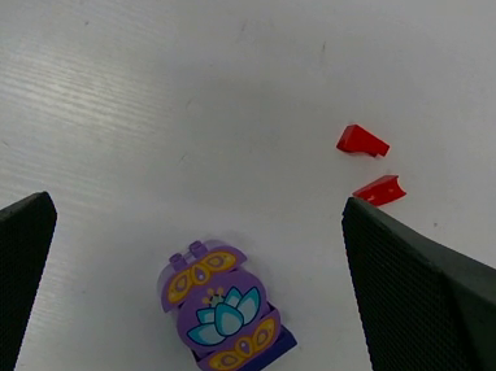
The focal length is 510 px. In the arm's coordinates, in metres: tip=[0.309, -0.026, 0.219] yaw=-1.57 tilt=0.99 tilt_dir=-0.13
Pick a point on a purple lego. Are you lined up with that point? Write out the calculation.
Purple lego: at (234, 334)
Where the gripper would land if lowered straight down: (148, 196)
Error right in the image ≈ 0.056 m
Error up in the image ≈ -0.088 m
Image right, in the arm's axes = (cos(yaw), sin(yaw)) = (cos(-1.57), sin(-1.57)) = (0.001, -1.000)
Image up, in the arm's axes = (-sin(yaw), cos(yaw)) = (1.000, 0.001)
Move = error right · image right + error up · image up = 0.056 · (0.001, -1.000) + (-0.088) · (1.000, 0.001) = (-0.088, -0.056) m
New position = tip + move = (0.309, -0.026) + (-0.088, -0.056) = (0.221, -0.082) m
Length of the move = √((-0.088)² + (-0.056)²) = 0.104 m
Lined up (within 0.02 m)? 0.104 ≥ 0.02, so no
